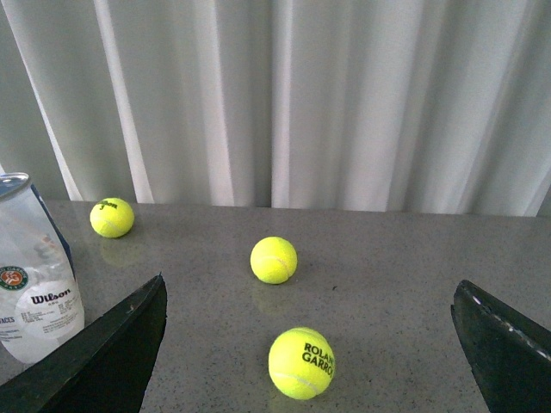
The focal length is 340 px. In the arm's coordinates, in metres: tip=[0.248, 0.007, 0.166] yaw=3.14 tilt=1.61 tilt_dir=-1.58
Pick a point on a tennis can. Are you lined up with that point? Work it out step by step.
Tennis can: at (34, 268)
Spot straight below the gripper: below the picture
Error right in the picture ≈ -0.239 m
Error up in the picture ≈ 0.181 m
Picture right, in the arm's axes = (cos(yaw), sin(yaw)) = (cos(3.14), sin(3.14)) = (-1.000, 0.002)
Picture up, in the arm's axes = (-sin(yaw), cos(yaw)) = (-0.002, -1.000)
Move = error right × picture right + error up × picture up = -0.239 × (-1.000, 0.002) + 0.181 × (-0.002, -1.000) = (0.239, -0.181) m
New position = tip + move = (0.248, 0.007) + (0.239, -0.181) = (0.487, -0.174) m
Length of the move = √(0.239² + (-0.181)²) = 0.300 m
Lined up (within 0.02 m)? 0.300 ≥ 0.02, so no
